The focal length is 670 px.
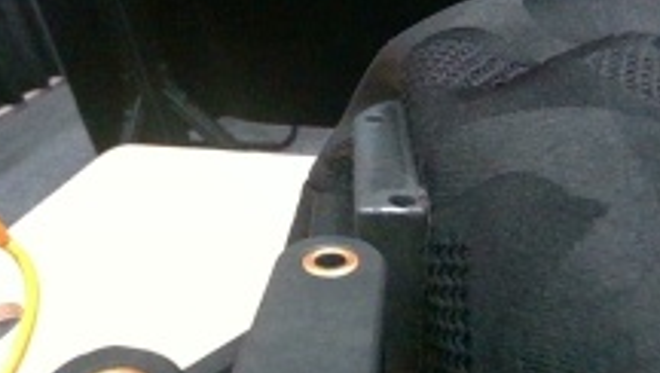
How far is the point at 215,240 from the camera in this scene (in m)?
0.542

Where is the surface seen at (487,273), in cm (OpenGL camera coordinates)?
(1.8, -1.0, -7.6)

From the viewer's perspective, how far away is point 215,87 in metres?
1.605

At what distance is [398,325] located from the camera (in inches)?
3.34

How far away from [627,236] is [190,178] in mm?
586

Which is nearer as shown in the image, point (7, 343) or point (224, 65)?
point (7, 343)

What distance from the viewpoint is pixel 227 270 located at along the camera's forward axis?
504mm

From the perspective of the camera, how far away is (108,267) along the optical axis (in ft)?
1.760

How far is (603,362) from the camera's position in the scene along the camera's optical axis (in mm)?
61

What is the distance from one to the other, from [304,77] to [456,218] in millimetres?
1420

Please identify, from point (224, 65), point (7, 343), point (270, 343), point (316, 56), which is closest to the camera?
point (270, 343)

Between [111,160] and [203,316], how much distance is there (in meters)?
0.286

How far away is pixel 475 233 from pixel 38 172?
2.188 m

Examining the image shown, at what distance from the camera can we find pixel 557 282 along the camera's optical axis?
68mm

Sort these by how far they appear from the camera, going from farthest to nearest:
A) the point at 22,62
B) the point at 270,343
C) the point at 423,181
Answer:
1. the point at 22,62
2. the point at 423,181
3. the point at 270,343

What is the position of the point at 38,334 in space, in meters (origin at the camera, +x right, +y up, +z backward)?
(-0.205, -0.103, -0.482)

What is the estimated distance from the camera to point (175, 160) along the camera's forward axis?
0.667 metres

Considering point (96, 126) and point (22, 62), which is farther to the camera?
point (22, 62)

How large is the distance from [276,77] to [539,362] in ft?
4.842

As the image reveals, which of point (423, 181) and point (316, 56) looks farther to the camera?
point (316, 56)

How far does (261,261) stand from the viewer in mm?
506

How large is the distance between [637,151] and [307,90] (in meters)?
1.441

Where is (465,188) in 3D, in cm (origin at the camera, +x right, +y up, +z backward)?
(1.7, 0.0, -8.3)
